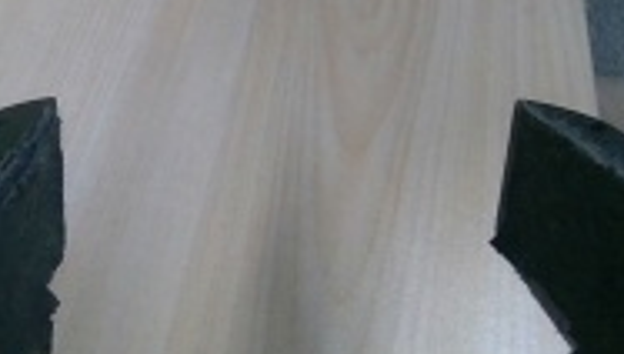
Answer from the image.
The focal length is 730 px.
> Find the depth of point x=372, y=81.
Depth: 22.0cm.
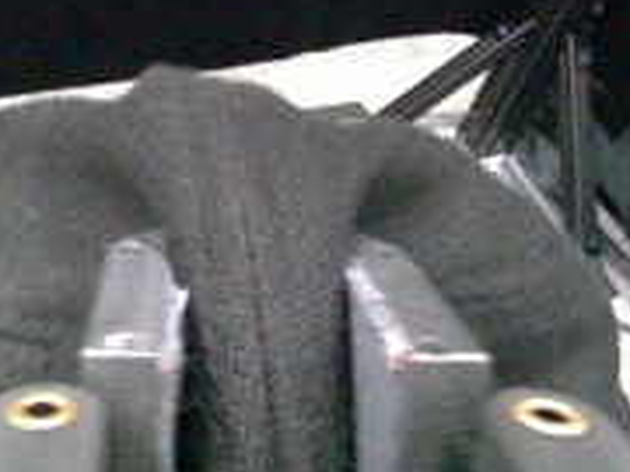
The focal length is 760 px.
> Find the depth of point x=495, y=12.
Depth: 135.1cm.
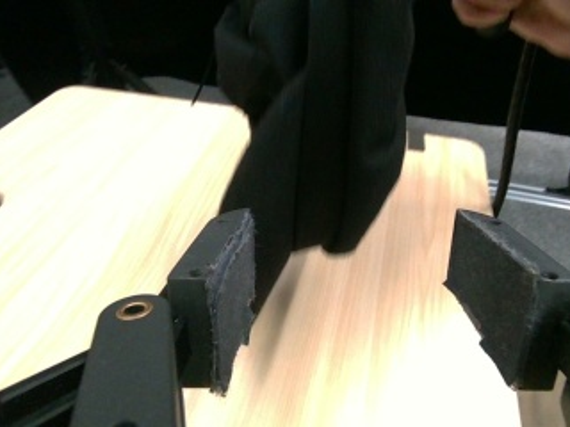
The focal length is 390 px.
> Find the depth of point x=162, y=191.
Depth: 41.9cm.
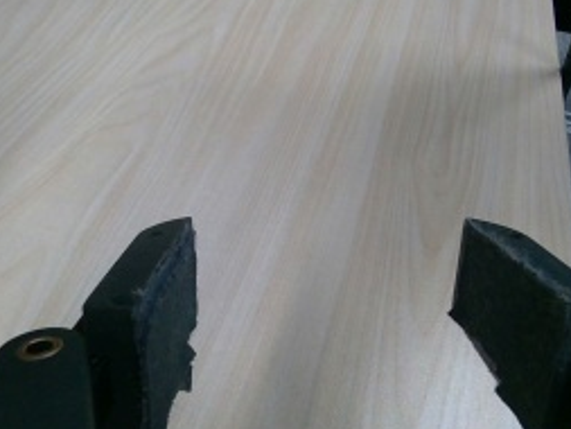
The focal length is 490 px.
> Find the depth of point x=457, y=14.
Depth: 37.3cm.
